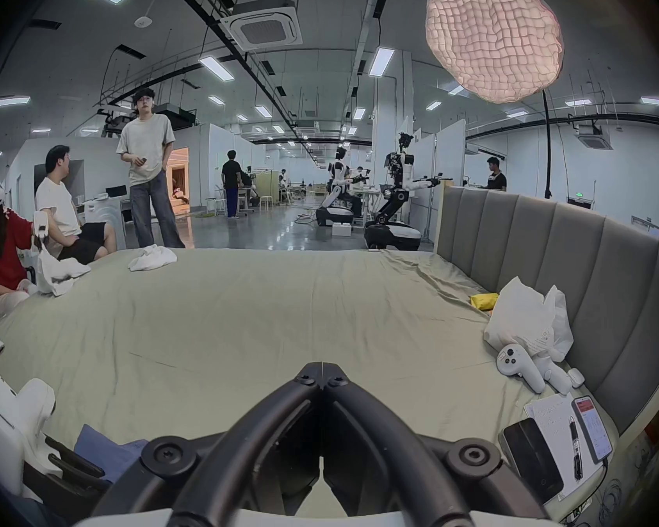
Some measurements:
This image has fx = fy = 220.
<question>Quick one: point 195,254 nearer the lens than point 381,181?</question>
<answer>Yes.</answer>
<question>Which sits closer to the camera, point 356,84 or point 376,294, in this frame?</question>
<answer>Point 376,294.</answer>
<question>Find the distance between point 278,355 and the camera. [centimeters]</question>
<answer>About 39 centimetres.</answer>
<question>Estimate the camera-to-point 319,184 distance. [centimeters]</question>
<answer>About 670 centimetres.</answer>
